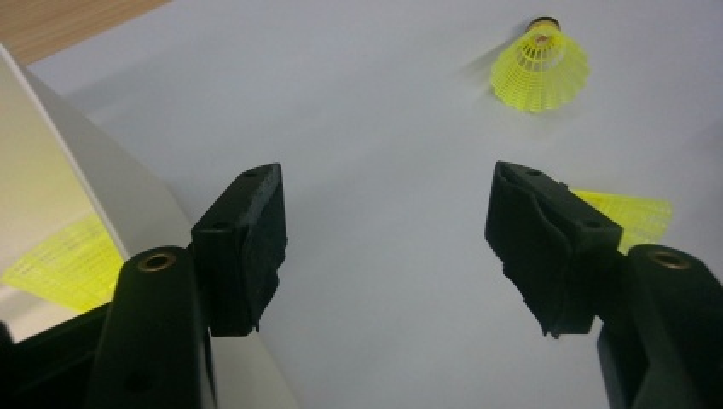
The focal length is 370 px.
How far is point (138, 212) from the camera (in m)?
0.133
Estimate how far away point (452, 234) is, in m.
0.267
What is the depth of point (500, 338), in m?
0.251
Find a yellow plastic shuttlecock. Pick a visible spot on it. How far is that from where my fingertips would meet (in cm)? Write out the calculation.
Where the fingertips would meet: at (377, 188), depth ≈ 10.8 cm
Yellow plastic shuttlecock: at (541, 70), depth ≈ 29.6 cm
Ahead = object depth − fingertip depth = 29.6 − 10.8 = 18.8 cm
Right of the fingertips ≈ 14.0 cm
Down from the fingertips ≈ -10.3 cm
Straight-line distance = √(ahead² + right² + down²) = √(18.8² + 14.0² + (-10.3)²) = 25.6 cm
